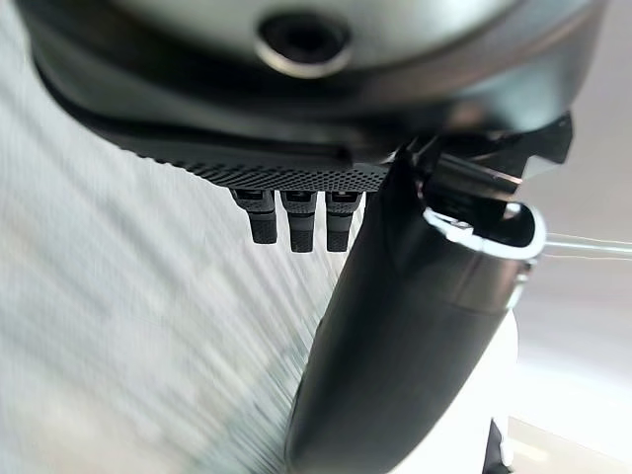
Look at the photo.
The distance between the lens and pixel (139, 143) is 6.3 cm.
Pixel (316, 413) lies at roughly 6.6 cm from the camera.
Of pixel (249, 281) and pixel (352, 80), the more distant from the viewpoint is pixel (249, 281).
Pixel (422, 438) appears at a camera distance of 6.5 cm.
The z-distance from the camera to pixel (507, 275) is 4.6 cm.
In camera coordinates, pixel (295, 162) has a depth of 6.3 cm.
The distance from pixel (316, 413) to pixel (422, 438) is 2.3 cm.
